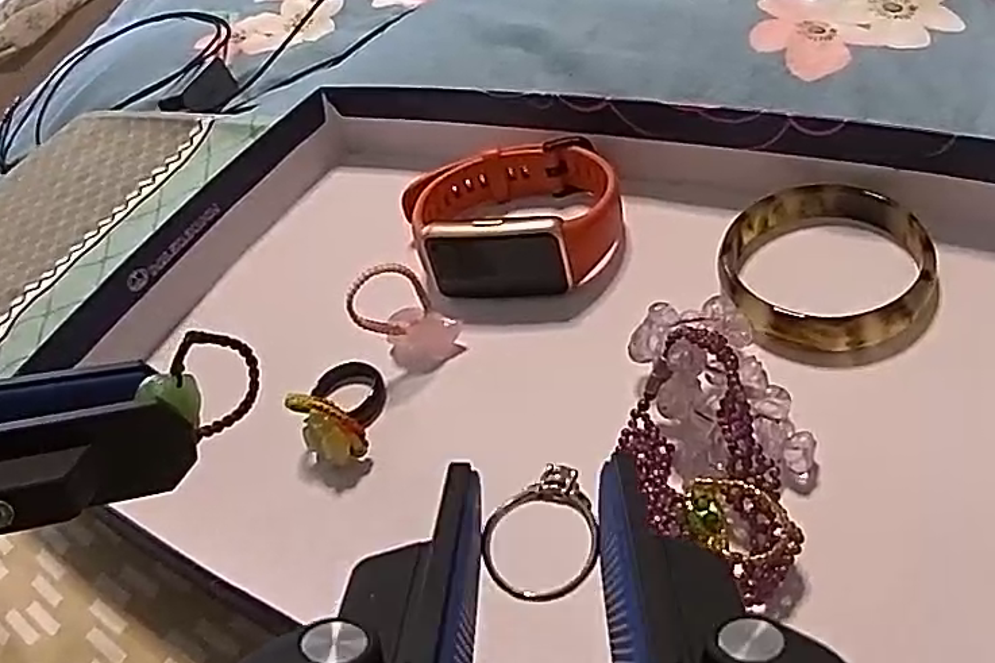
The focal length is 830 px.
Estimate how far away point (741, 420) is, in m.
0.172
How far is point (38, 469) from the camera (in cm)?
11.9
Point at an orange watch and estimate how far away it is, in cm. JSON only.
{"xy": [479, 254], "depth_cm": 23.9}
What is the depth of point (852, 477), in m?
0.177
